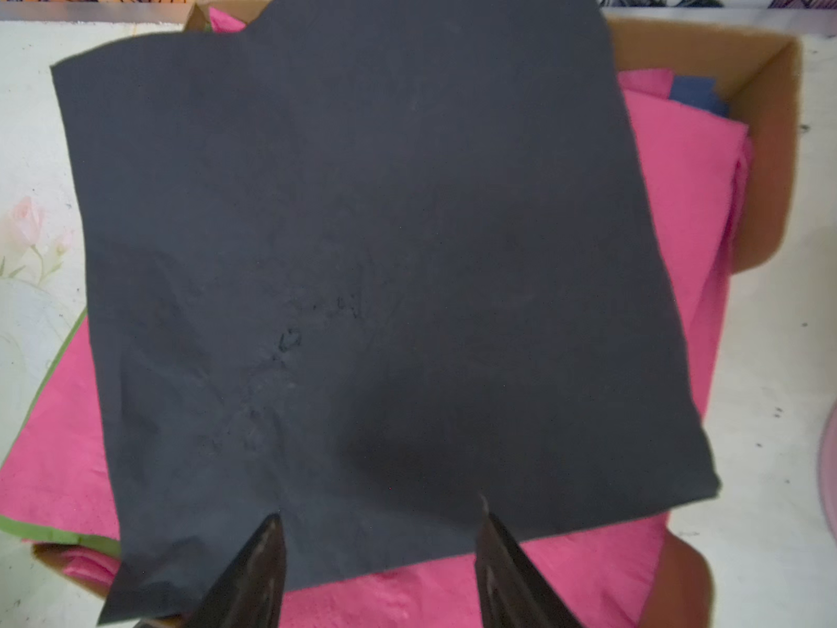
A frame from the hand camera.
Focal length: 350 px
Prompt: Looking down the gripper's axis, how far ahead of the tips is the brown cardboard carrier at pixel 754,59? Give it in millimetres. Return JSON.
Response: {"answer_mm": 73}

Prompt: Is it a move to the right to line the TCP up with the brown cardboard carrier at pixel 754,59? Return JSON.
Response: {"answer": true}

